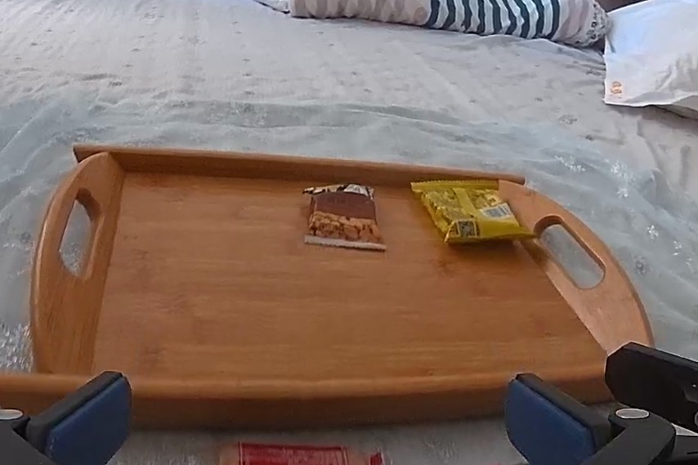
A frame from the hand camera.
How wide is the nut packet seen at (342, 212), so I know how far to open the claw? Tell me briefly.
roughly 4.8 cm

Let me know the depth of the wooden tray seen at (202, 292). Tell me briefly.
Close to 34.7 cm.

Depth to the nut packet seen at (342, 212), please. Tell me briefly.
Depth: 43.0 cm.

